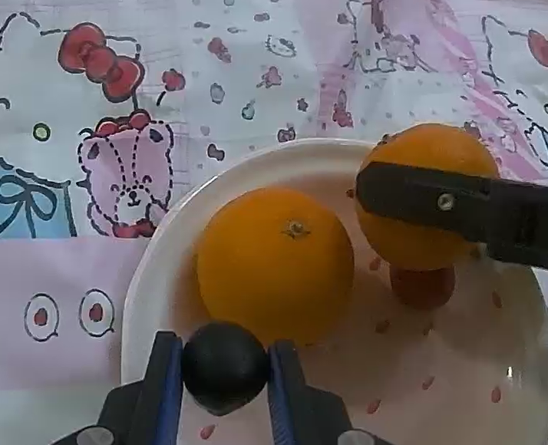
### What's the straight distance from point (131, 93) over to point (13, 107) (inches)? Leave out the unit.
2

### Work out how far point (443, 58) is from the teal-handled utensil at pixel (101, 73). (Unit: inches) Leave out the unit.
Not visible

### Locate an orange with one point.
(275, 266)

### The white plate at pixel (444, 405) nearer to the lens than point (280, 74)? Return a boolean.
True

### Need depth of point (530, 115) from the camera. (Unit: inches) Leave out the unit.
11

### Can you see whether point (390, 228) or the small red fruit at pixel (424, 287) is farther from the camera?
small red fruit at pixel (424, 287)

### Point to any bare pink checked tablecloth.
Not in the image

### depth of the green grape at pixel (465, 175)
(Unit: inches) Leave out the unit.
Not in frame

